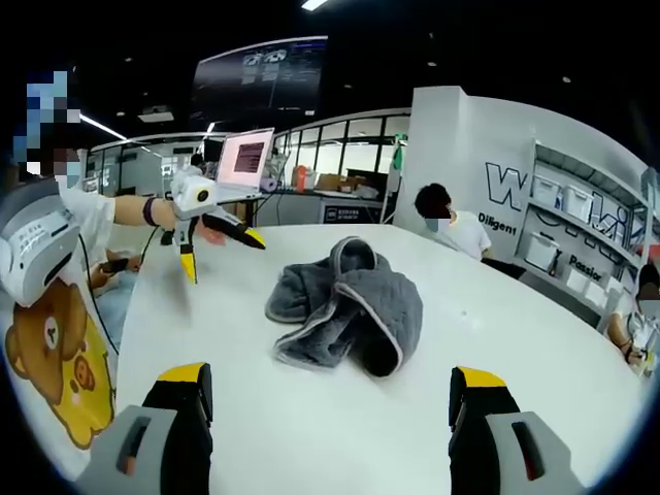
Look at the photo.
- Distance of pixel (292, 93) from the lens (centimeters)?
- 55.8 centimeters.
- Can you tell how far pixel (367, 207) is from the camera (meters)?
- The depth is 2.638 meters.
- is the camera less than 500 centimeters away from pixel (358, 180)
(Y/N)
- Y
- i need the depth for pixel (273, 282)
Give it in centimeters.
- 44.2 centimeters from the camera.
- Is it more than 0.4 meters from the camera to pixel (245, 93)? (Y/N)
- Y
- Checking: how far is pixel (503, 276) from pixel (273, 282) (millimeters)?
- approx 876 millimeters
